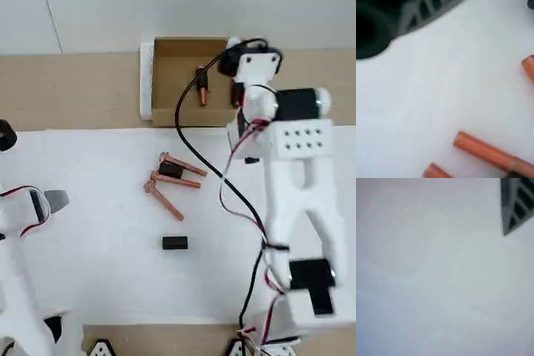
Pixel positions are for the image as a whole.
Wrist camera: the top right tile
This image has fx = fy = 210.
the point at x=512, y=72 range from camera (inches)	9
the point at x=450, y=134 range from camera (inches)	10
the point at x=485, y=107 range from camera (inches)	10
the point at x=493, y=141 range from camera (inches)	10
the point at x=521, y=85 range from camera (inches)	9
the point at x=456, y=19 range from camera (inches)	9
